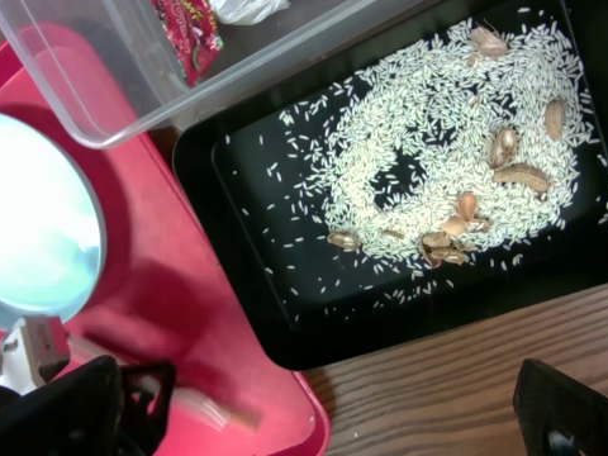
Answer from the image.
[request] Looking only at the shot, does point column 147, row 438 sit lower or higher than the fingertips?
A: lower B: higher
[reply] A
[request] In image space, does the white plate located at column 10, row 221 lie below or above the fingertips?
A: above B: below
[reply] A
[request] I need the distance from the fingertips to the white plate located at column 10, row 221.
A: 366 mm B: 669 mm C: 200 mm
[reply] A
